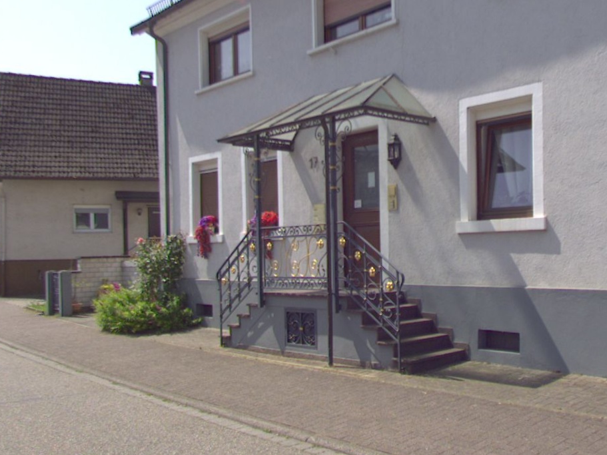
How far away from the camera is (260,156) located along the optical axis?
1165 cm

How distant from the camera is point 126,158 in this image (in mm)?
28659

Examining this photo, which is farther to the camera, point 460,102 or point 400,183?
point 400,183

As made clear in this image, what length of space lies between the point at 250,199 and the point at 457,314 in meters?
4.92

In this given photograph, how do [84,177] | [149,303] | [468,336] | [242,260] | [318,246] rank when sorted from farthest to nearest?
[84,177] > [149,303] > [242,260] > [318,246] > [468,336]

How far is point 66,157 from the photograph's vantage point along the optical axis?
28.0 meters

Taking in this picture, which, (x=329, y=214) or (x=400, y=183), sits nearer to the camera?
(x=400, y=183)

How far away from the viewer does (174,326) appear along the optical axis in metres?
12.7

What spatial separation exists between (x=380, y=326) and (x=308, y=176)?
3.40 m

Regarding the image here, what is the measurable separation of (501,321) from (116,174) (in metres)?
22.6

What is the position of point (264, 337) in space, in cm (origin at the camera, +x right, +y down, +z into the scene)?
(-54, 151, 948)

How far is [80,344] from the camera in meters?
11.9

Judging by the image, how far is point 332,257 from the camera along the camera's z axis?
8219 mm

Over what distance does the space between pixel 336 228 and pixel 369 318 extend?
2.28 m

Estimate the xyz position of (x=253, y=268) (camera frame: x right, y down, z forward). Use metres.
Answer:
(-0.84, 0.68, 11.61)

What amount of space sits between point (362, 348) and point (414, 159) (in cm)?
253

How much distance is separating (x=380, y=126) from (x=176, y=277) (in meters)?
6.11

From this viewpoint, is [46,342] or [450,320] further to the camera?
[46,342]

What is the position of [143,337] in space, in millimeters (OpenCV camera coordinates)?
(-2827, 1931, 12347)

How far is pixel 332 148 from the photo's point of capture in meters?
10.0

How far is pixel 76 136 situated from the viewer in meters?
29.1

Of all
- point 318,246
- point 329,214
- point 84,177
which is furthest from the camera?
point 84,177

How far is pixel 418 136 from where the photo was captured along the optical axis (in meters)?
8.70
